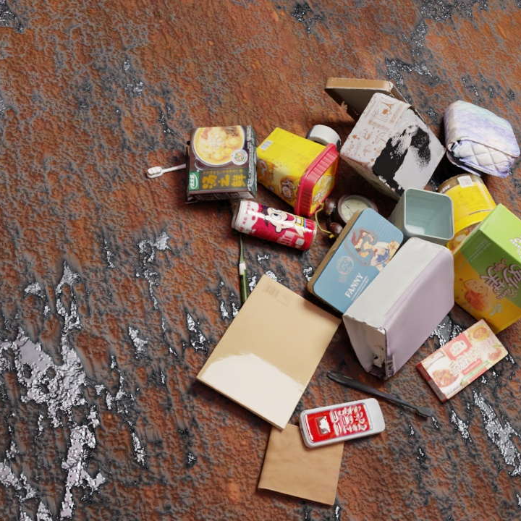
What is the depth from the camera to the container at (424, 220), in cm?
115.7
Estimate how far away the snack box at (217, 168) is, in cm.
108.4
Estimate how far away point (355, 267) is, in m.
1.056
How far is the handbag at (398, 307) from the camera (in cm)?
106.8
